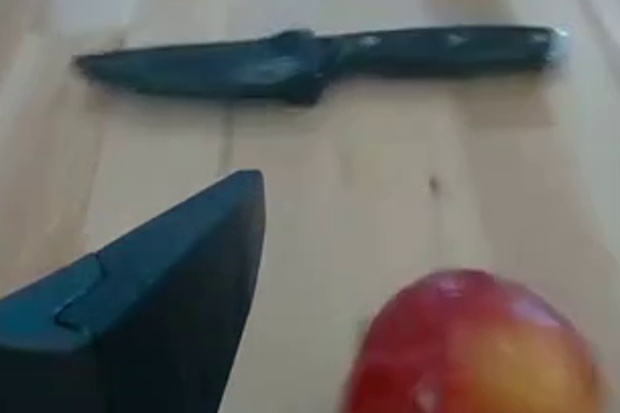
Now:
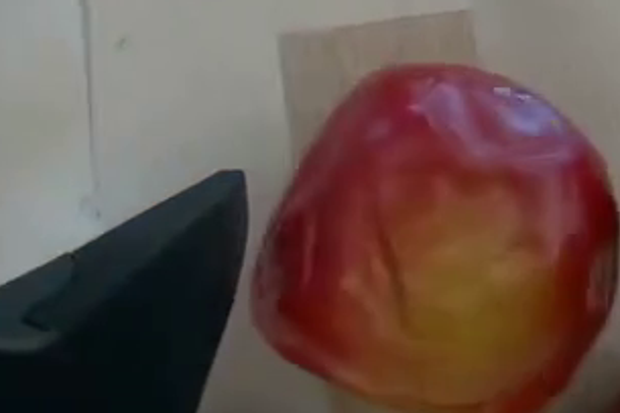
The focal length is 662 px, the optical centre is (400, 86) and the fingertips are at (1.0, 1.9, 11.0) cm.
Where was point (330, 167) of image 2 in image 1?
[395, 331]
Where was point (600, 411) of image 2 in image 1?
out of view
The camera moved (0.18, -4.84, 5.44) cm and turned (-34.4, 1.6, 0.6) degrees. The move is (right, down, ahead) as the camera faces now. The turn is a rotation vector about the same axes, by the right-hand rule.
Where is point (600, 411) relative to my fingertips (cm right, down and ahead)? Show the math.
Match in image 1: out of view, so can't triangulate
Depth by eye ≈ 14.4 cm
Right of the camera = (x - centre x) × depth / focal length = (600 - 400) × 14.4 / 662 = 4.4 cm
Down from the camera = (y - centre y) × depth / focal length = (411 - 86) × 14.4 / 662 = 7.1 cm
From the fingertips = (right, down, depth) - fingertips = (4.4, 7.1, 14.4) - (1.0, 1.9, 11.0) = (3.4, 5.2, 3.4) cm
If I closed now, would that point be between the fingertips? no
